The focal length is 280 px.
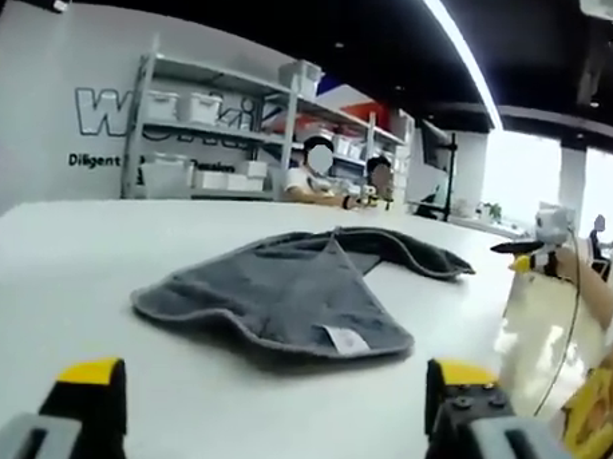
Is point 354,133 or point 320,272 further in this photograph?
point 354,133

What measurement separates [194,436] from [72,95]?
113.55 inches

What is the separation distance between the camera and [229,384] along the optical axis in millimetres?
179

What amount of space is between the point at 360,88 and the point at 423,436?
5160 millimetres

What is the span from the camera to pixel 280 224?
86.8 centimetres

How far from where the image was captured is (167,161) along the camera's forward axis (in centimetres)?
216.6

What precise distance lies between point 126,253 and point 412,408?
458 millimetres

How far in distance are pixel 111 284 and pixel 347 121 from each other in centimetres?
387.1

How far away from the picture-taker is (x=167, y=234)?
55.7 cm

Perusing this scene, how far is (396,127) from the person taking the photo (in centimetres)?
500.1

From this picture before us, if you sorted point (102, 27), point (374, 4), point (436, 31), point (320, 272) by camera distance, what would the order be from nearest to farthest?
1. point (320, 272)
2. point (102, 27)
3. point (374, 4)
4. point (436, 31)

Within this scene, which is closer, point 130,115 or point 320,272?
point 320,272

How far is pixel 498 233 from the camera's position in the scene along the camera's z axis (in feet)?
9.038

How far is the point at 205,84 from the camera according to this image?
102.17 inches

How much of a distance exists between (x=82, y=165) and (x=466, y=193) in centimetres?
654.8

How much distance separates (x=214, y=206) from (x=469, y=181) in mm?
5897

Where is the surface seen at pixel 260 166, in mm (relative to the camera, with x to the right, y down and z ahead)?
(-464, -639, 2778)

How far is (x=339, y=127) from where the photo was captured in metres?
4.258

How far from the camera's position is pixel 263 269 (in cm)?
37.1

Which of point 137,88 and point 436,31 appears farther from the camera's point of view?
point 436,31

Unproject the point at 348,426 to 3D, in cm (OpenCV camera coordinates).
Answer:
(3.1, 13.1, 15.3)

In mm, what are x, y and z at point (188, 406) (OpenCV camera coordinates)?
(-76, 117, 147)

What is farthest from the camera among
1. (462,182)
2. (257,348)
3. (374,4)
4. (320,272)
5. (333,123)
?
(462,182)
